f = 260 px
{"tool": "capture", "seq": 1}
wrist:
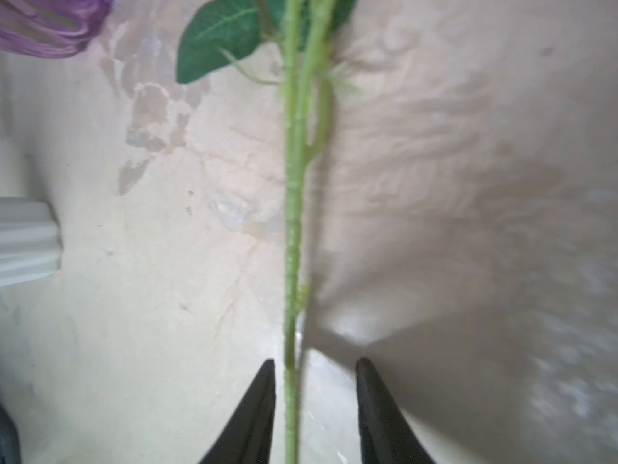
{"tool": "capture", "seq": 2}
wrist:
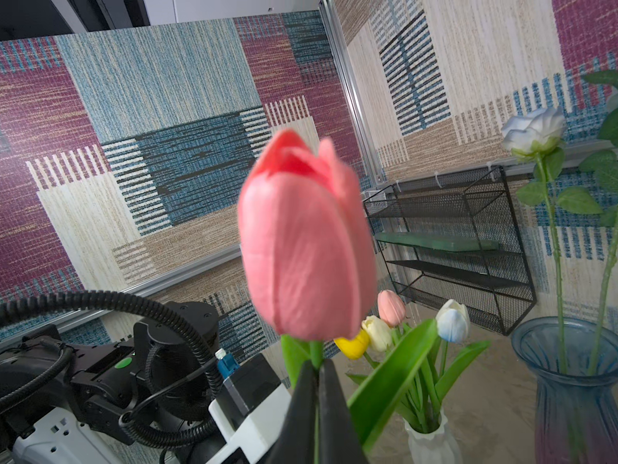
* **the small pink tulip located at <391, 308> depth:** 12 inches
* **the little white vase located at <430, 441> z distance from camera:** 12 inches
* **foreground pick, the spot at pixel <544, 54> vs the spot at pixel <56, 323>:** the spot at pixel <544, 54>
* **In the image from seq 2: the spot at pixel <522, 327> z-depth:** 13 inches
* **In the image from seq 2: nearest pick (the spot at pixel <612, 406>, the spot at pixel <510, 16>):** the spot at pixel <612, 406>
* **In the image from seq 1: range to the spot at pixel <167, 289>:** 6 inches
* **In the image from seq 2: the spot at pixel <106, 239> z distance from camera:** 24 inches
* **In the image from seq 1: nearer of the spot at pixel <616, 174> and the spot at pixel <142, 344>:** the spot at pixel <616, 174>
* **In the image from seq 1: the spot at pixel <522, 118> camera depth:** 3 inches
